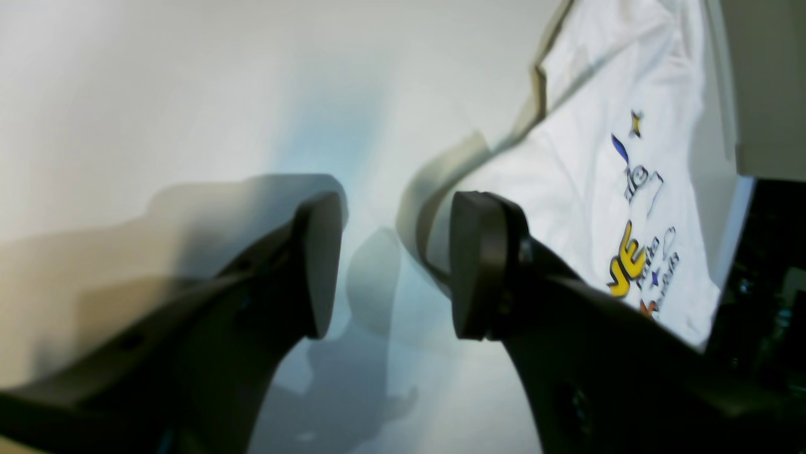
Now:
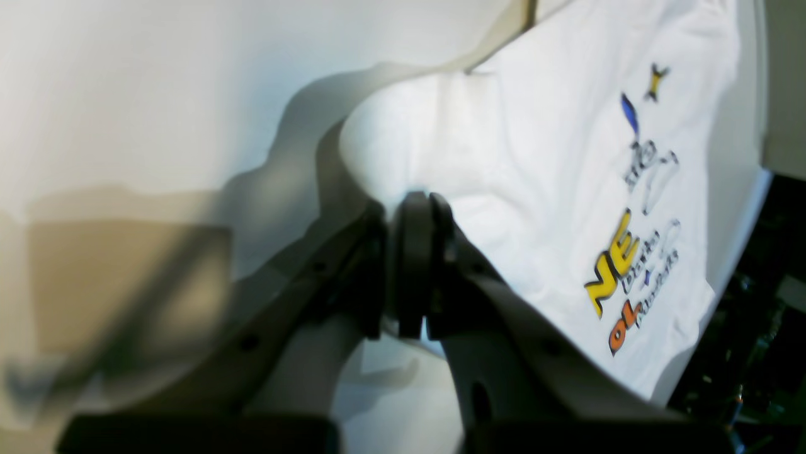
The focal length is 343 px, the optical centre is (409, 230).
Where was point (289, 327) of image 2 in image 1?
on the gripper
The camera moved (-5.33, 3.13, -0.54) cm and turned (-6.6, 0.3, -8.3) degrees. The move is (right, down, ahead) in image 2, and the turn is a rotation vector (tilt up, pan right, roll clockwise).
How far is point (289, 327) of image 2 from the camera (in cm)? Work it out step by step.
In image 1: it moves with the camera, so can't triangulate
Depth ≈ 6.5 cm
